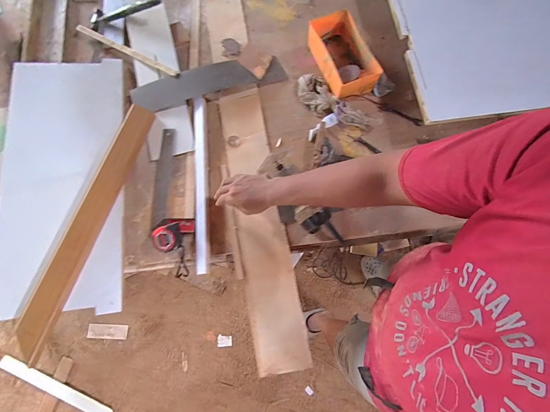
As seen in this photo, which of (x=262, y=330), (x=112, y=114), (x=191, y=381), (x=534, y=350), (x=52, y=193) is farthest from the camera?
(x=191, y=381)

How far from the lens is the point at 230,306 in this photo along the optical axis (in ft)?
4.616

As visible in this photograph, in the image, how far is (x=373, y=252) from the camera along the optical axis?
128.5 cm

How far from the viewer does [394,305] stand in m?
0.451

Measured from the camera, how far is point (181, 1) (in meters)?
0.917

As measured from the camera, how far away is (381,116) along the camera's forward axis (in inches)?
31.18

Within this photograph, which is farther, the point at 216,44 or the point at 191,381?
the point at 191,381

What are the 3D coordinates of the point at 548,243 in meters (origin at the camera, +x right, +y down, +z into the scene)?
(0.222, 0.031, 0.223)

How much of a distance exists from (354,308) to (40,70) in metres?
1.529

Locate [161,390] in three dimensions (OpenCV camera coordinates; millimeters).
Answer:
(-535, 868, 1294)

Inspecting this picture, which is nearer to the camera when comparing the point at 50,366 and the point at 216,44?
the point at 216,44

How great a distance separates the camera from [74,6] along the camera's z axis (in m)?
0.904

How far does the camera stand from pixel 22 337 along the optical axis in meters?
0.591

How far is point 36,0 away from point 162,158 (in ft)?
2.402

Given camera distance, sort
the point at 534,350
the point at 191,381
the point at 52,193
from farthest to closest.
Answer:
the point at 191,381 → the point at 52,193 → the point at 534,350

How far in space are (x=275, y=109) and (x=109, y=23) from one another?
609mm

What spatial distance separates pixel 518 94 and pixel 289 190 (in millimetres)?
995

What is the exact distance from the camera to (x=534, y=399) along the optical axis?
0.685 ft

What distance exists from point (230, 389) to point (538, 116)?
149.0 centimetres

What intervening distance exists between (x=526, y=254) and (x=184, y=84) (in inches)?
33.32

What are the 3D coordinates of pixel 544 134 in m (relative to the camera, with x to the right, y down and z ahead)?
(0.238, -0.063, 0.243)

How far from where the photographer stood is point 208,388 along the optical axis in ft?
4.273

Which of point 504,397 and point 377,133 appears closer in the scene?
point 504,397
